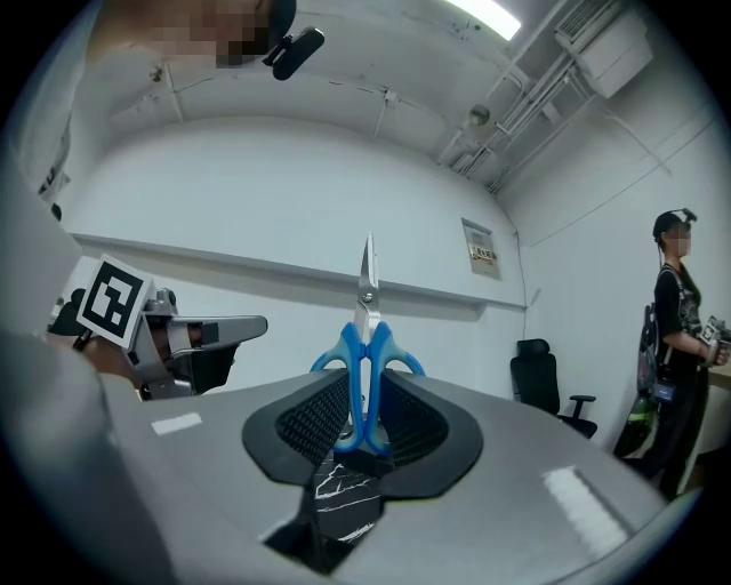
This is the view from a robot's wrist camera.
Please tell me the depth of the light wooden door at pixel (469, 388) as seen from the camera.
I can't answer that: there isn't a light wooden door in the photo.
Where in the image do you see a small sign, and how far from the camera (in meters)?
(484, 248), 1.36 m
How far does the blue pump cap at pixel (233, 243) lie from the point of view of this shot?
I can't spot any blue pump cap.
